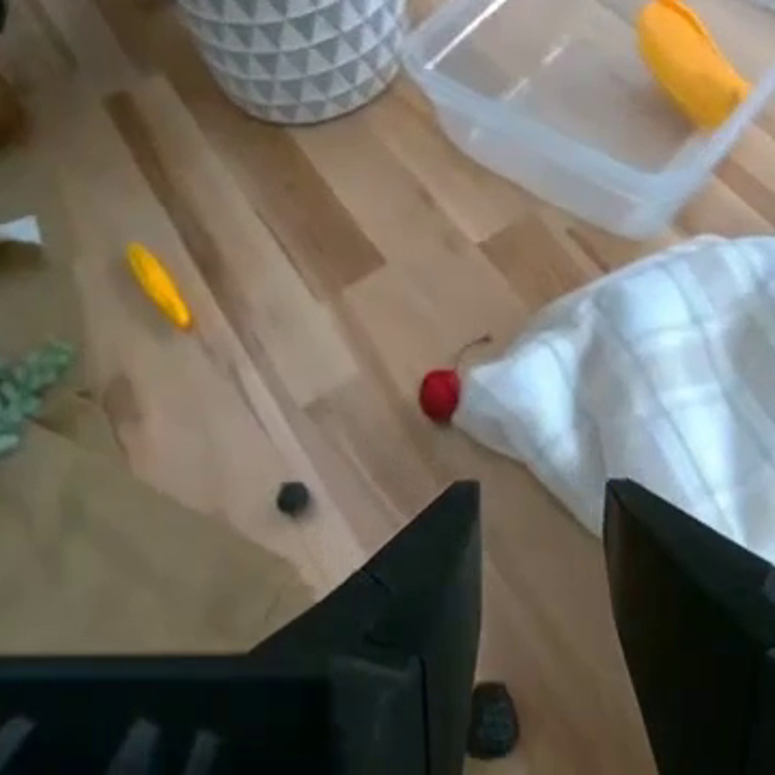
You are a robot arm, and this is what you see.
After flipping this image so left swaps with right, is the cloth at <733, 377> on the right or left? left
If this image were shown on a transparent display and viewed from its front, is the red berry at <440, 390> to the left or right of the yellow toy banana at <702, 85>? left
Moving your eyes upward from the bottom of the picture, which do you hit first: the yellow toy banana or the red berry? the red berry
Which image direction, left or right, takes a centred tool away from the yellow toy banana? left
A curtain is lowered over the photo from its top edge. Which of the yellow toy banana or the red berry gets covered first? the yellow toy banana
